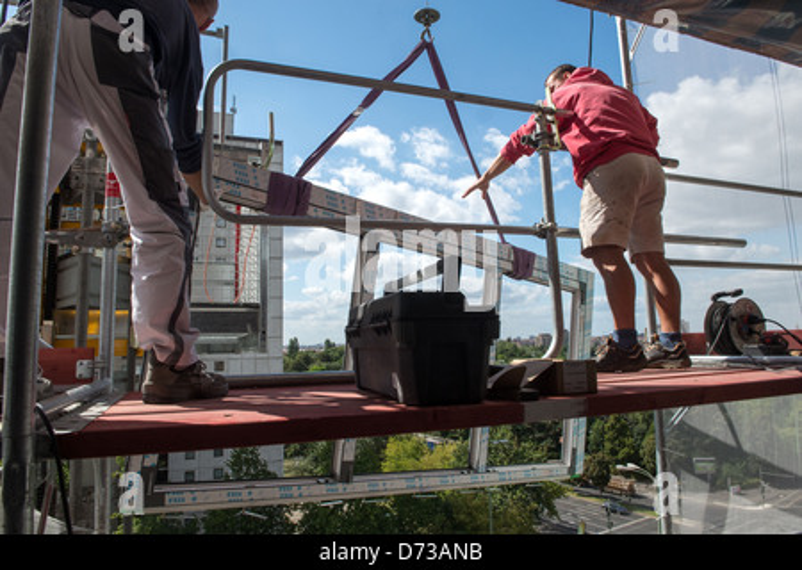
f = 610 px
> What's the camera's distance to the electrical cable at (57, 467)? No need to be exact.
1.6 metres
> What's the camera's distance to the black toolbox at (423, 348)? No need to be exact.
1.9 metres
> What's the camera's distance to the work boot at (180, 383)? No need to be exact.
2.2 metres
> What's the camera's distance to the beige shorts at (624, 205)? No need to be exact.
3.2 metres
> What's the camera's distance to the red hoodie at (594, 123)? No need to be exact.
3.2 metres
